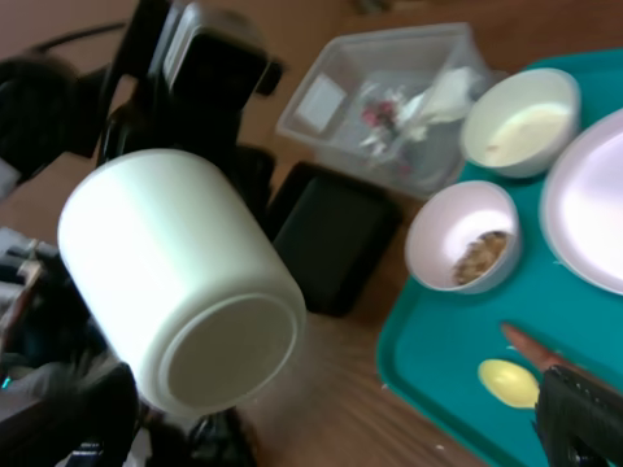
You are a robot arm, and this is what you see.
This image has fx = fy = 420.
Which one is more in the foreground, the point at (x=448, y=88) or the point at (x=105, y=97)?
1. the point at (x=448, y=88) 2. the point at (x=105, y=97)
2. the point at (x=105, y=97)
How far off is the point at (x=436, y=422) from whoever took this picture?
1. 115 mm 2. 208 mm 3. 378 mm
3. 378 mm
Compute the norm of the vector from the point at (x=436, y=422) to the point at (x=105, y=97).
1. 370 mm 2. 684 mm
1. 370 mm
